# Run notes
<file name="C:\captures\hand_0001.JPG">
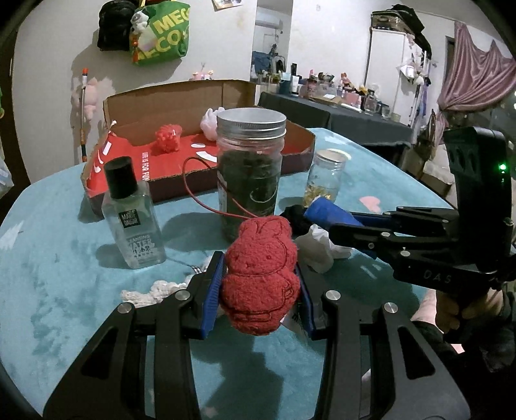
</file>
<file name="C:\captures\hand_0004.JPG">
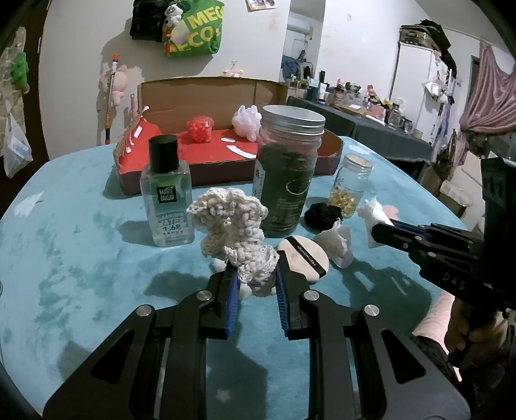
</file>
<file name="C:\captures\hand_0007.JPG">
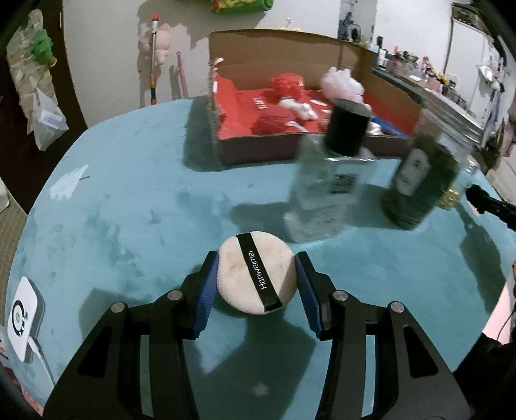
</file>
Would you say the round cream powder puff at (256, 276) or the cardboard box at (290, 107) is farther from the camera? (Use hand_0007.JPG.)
The cardboard box
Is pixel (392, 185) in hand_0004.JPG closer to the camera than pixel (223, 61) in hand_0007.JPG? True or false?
False
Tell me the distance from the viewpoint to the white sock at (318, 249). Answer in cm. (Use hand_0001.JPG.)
18 cm
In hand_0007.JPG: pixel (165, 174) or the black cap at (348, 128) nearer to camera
The black cap at (348, 128)
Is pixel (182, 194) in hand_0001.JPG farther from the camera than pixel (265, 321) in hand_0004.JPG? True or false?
True
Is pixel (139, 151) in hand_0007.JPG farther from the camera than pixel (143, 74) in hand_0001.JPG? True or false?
False
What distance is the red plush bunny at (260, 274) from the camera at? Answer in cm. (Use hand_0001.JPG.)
9 cm
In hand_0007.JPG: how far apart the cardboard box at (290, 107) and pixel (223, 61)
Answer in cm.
19 cm
